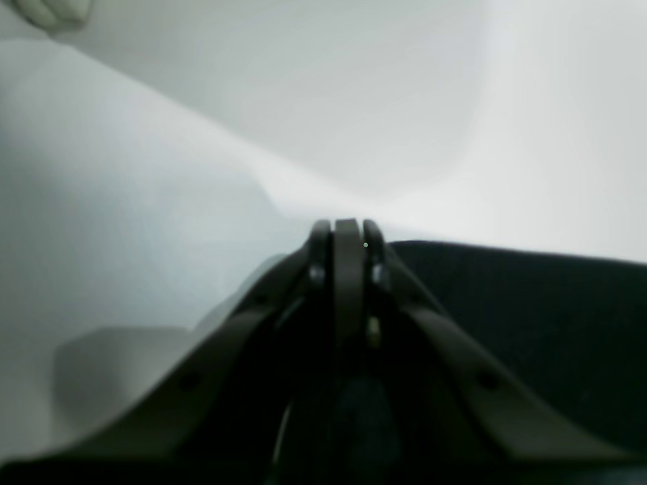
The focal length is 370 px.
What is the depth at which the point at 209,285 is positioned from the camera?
15.3 centimetres

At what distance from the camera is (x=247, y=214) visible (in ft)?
0.521

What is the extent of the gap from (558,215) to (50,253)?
21.8cm

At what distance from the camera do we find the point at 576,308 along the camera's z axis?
0.460ft

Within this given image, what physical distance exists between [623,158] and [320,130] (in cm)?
14.1

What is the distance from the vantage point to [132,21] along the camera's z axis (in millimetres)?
179

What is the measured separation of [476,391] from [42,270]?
172mm

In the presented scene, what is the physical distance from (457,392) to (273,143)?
0.134 meters

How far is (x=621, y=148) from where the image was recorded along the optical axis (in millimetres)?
164

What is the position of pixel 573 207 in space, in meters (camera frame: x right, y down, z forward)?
(0.112, -0.016, 0.158)

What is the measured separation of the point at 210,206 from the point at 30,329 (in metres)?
0.086

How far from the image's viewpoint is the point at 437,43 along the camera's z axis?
0.573ft

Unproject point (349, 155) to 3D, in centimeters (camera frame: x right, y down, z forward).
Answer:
(1.2, -3.9, 16.4)

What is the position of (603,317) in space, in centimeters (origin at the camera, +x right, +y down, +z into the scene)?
(11.2, 3.0, 14.0)

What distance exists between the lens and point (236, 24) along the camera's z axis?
17.8 centimetres

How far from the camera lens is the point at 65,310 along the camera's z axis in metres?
0.152

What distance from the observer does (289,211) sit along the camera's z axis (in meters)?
0.159

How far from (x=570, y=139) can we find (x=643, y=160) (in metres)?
0.036
